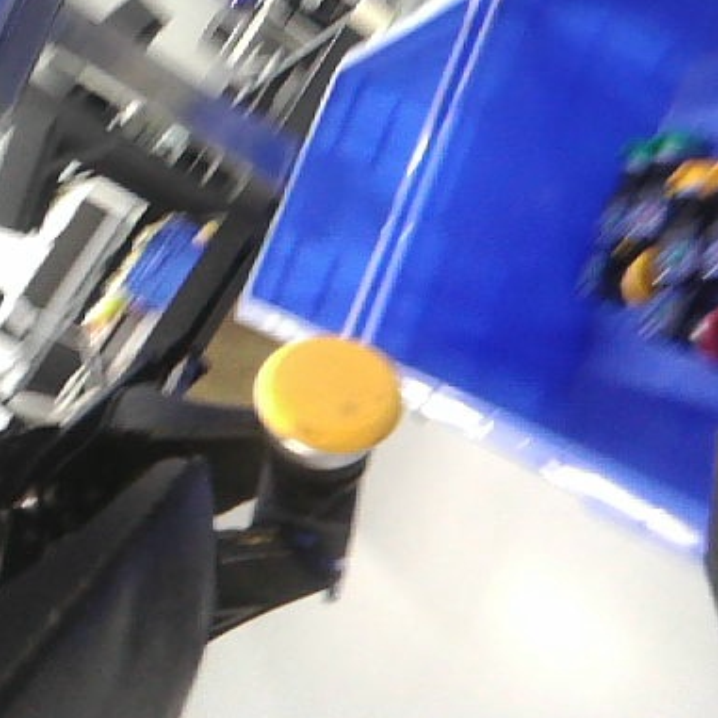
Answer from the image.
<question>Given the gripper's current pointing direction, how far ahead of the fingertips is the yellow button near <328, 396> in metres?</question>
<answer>About 0.116 m.</answer>
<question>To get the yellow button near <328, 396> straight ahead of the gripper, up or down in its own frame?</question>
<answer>Down.</answer>
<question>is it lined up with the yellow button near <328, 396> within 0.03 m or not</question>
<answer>No.</answer>
